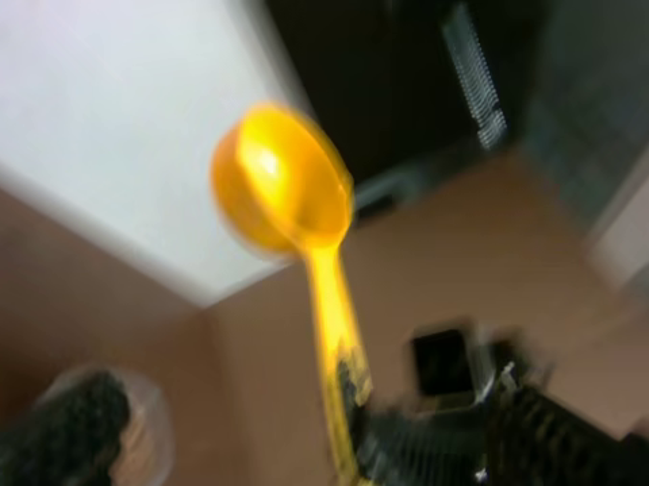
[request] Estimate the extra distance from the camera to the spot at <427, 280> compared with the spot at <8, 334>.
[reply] The gap is 18.5 inches.
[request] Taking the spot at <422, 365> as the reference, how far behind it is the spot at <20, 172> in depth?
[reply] 11.7 inches.
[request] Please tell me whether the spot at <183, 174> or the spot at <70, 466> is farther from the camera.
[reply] The spot at <183, 174> is further.
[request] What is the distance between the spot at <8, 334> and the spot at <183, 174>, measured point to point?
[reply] Close to 12.3 inches.
